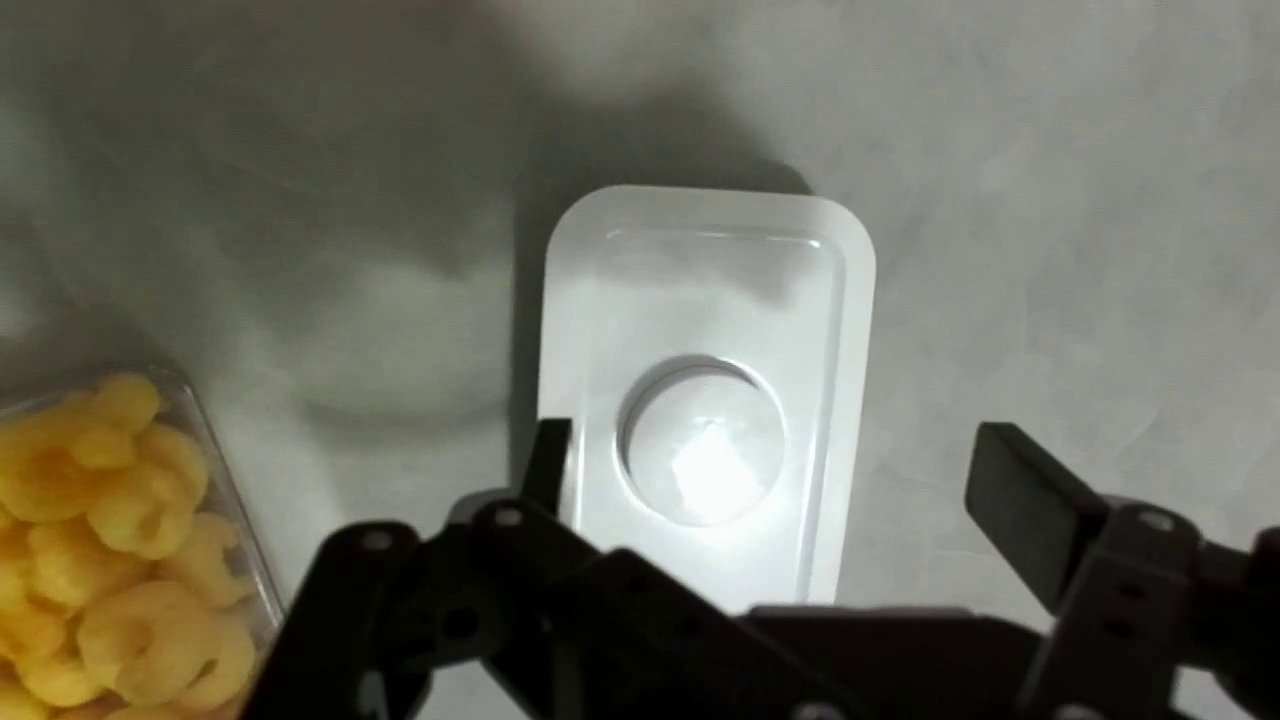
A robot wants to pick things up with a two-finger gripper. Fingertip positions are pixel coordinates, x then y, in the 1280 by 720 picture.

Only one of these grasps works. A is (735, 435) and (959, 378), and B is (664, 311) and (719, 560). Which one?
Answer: B

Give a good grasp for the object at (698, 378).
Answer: [[604, 496], [800, 383]]

